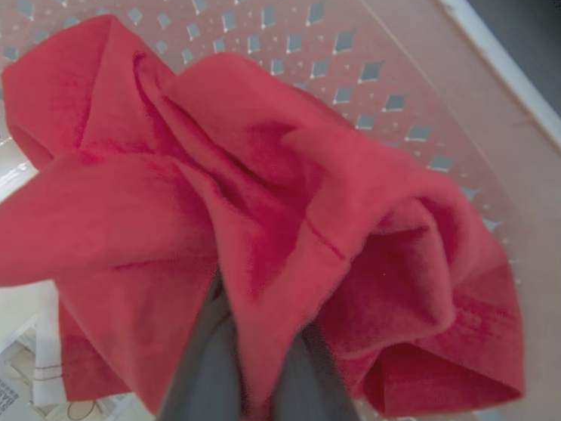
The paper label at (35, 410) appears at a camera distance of 7 in.
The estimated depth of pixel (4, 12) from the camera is 5 in.
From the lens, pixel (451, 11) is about 4 in away.
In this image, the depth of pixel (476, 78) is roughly 4 in.
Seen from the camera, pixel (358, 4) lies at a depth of 4 in.
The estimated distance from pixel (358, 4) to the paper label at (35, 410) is 8 in.
